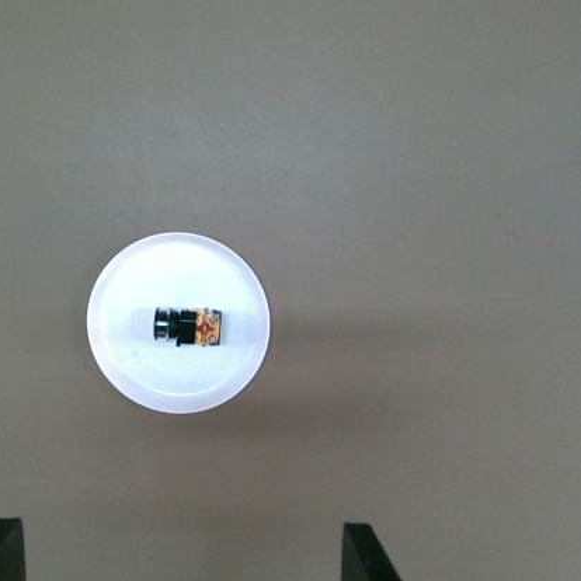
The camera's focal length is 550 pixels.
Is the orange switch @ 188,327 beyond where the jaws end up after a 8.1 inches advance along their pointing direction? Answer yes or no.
yes
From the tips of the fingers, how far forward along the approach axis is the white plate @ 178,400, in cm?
40.7 centimetres
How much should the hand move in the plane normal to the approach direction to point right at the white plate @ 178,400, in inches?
left by 1.3 inches, down by 2.1 inches
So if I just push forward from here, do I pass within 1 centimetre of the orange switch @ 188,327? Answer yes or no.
no
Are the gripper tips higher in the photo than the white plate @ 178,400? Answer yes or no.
no
